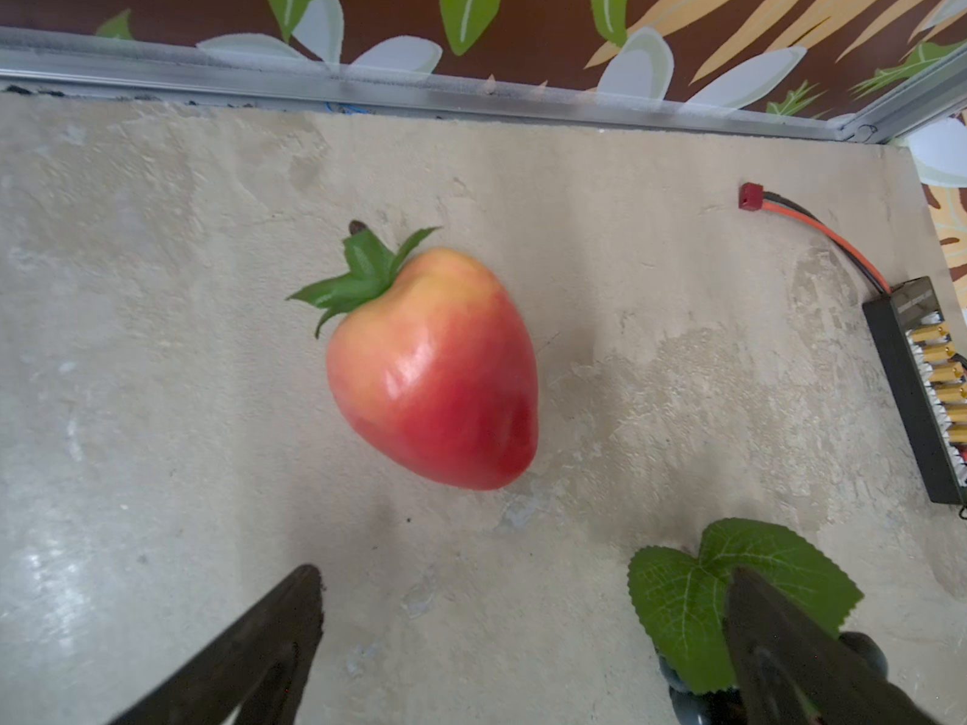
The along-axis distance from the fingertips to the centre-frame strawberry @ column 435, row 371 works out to 3.2 cm.
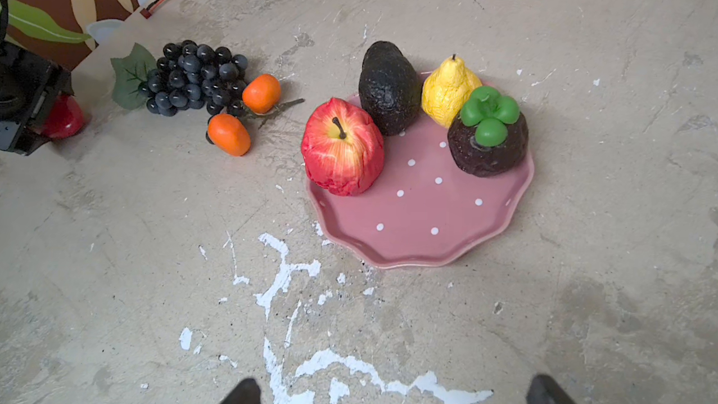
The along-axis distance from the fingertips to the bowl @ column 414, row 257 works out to 18.1 cm.
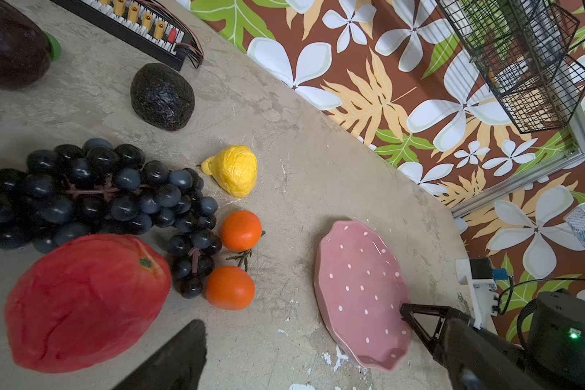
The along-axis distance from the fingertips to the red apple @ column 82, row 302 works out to 3.1 cm.
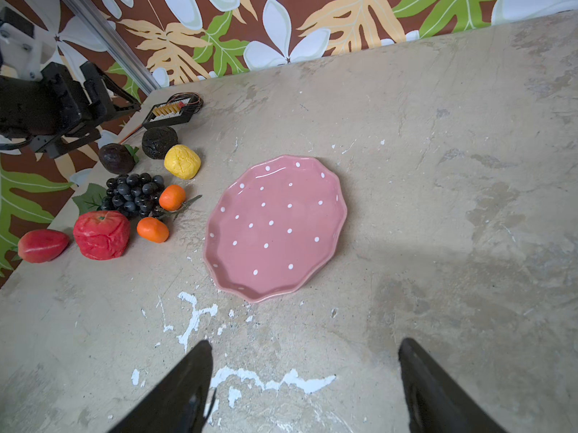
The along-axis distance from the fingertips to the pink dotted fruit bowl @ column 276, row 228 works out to 21.5 cm.
